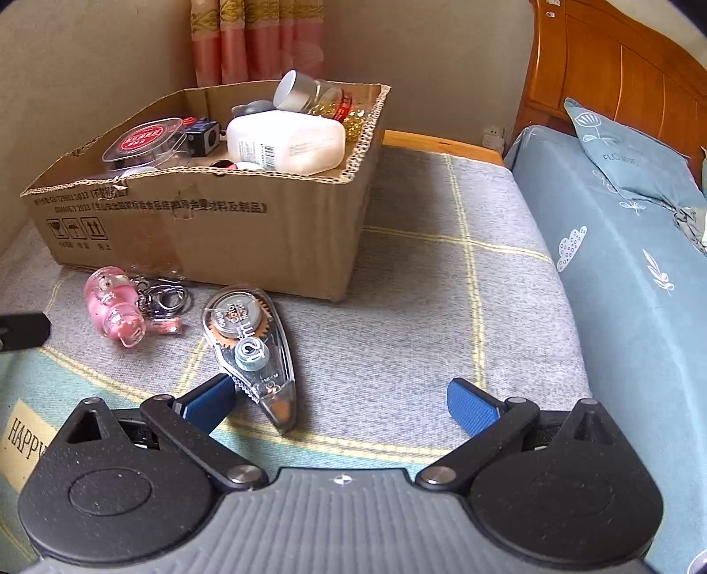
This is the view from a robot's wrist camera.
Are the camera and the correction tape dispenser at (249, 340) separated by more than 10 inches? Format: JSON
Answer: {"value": false}
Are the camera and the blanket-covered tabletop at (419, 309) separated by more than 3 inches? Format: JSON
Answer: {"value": true}
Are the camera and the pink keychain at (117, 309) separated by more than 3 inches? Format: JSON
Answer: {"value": true}
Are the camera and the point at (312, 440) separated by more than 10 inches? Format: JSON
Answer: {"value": false}
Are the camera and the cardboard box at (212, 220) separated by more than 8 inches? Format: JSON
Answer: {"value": false}
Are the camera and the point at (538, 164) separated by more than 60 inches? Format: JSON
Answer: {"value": false}
